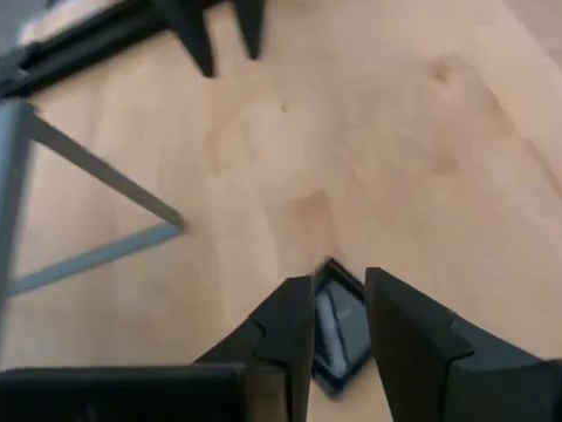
Q1. What lateral offset do the fingertips have to make up to be aligned with the small square plate at (338, 339)? In mm, please.
A1. It's 14 mm to the right.

Q2. How far away along the pointing direction is the small square plate at (338, 339) from the gripper fingertips? In mm, please.
A2. Roughly 95 mm.

